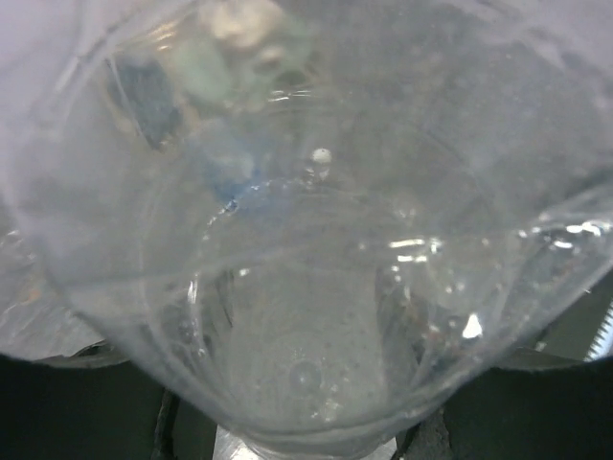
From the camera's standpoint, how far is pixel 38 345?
43.1 cm

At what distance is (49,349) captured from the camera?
42.9 centimetres

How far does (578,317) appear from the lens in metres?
0.465

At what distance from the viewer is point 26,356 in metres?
0.427

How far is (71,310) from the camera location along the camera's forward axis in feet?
1.473

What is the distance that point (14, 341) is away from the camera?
1.416ft

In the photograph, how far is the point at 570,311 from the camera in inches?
18.41

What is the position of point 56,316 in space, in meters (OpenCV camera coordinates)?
(-0.306, 0.102, 0.445)

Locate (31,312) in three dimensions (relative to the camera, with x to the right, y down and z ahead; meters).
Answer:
(-0.338, 0.097, 0.446)

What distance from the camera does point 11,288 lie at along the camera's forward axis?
457 mm

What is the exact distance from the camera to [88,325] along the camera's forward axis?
1.451 ft
